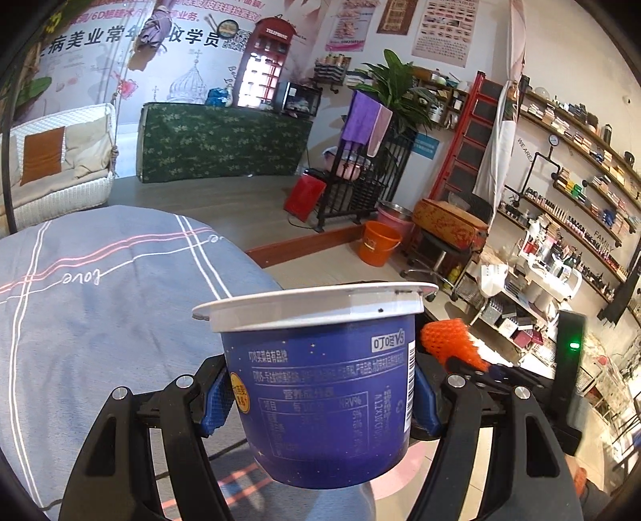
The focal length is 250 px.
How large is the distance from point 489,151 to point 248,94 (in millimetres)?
2444

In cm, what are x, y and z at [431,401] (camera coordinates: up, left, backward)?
(-4.6, -3.8, -7.1)

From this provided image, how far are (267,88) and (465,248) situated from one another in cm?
263.7

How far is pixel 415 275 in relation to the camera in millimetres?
1818

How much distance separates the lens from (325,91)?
7.805 feet

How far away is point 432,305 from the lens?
1.547 meters

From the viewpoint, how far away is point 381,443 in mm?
69

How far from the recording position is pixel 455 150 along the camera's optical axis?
1607 millimetres

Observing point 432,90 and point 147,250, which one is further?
point 432,90

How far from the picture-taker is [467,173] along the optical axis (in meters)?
1.597

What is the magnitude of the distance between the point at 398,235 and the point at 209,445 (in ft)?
5.968

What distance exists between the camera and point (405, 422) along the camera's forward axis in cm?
7.7

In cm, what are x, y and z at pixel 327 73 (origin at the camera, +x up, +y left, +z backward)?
(219.6, -5.7, -212.2)

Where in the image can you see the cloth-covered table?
(100, 305)

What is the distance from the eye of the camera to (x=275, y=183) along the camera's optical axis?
2.380 metres

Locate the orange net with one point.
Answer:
[449, 337]

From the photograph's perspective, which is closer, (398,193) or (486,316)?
(486,316)

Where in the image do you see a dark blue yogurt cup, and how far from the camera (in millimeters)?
(321, 389), 67 millimeters

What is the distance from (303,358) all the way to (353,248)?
186.7cm

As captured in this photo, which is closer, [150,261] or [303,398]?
[303,398]
